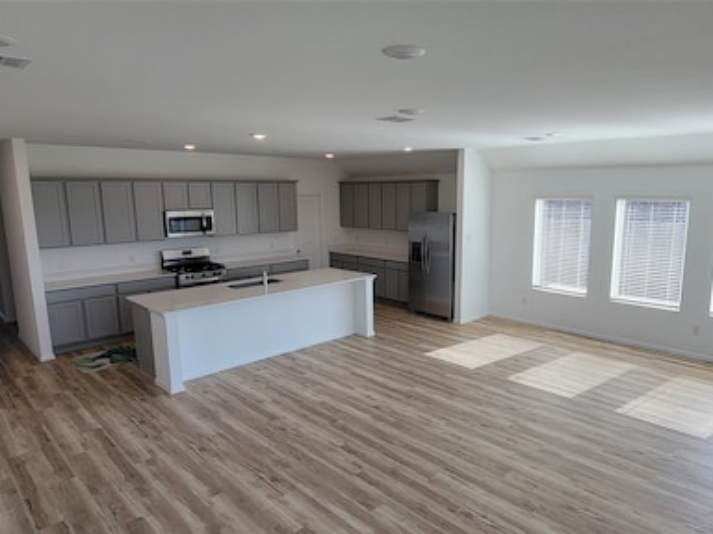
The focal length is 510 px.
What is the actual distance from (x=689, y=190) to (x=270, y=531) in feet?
17.8

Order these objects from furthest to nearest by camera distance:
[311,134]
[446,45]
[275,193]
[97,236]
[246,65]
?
[275,193], [97,236], [311,134], [246,65], [446,45]

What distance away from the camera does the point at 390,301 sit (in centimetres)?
864

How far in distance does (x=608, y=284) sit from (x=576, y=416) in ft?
8.68

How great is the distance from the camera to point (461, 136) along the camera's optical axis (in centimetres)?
515

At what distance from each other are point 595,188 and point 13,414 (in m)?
6.59

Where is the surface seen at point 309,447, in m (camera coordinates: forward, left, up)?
(3.93, 0.34, -1.38)

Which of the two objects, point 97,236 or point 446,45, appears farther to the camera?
point 97,236

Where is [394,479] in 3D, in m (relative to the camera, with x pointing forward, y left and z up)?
(3.45, -0.27, -1.45)

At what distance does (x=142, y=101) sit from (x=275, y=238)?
5.56 m

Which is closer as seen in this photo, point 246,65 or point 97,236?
point 246,65

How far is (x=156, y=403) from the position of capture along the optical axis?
191 inches

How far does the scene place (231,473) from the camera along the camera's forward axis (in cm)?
362

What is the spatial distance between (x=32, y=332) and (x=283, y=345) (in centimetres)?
286

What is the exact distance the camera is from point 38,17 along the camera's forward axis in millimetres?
1731

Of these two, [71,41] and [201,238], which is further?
[201,238]

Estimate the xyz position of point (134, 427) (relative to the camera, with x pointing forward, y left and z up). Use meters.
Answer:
(4.38, 1.81, -1.33)

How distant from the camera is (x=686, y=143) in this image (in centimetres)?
487

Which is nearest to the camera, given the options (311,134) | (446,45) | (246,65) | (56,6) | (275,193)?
(56,6)

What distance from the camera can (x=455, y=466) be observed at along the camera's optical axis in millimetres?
3561

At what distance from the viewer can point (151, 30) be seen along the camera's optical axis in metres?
1.85

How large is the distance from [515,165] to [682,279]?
255 centimetres

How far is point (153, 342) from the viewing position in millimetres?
5264
